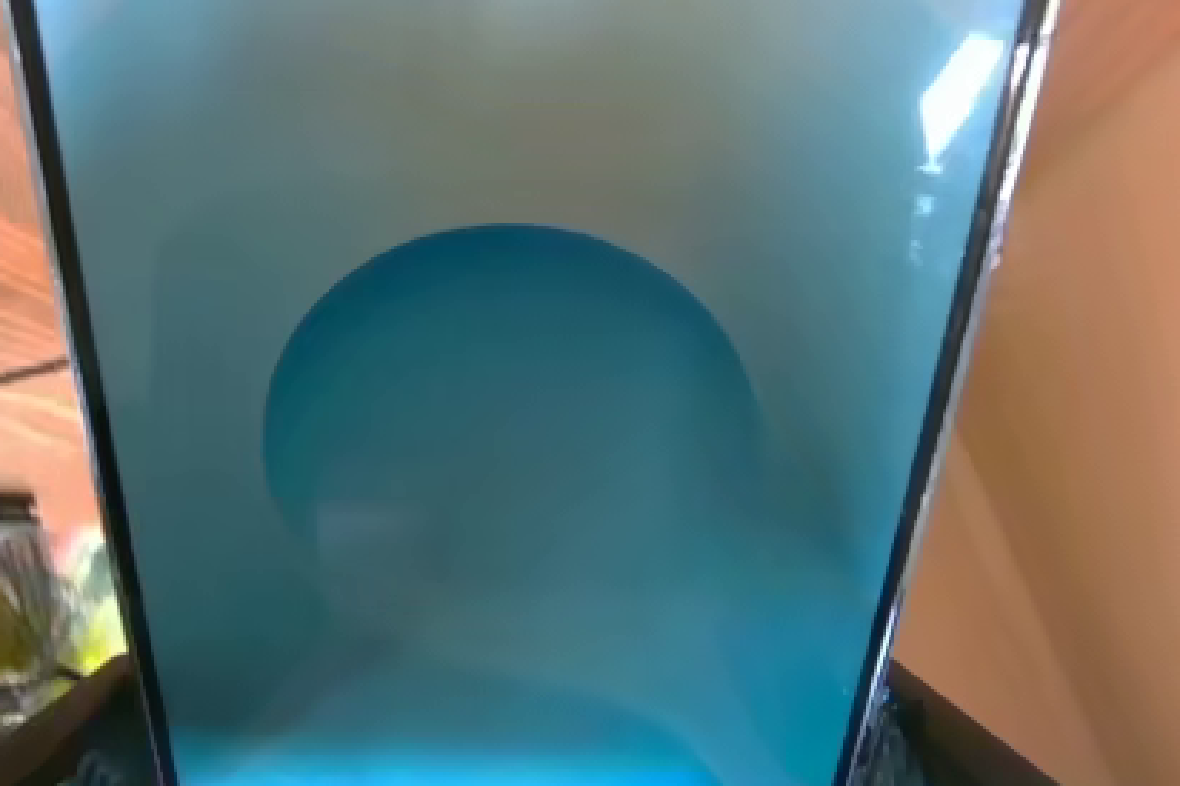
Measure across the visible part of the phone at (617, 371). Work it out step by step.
Actual size ~ 7.0 cm
Opposite edges: (78, 371), (955, 371)
Apparent size = 955 - 78 = 877 px
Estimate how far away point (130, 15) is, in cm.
6.4
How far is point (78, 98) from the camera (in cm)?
6.6
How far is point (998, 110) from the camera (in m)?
0.065
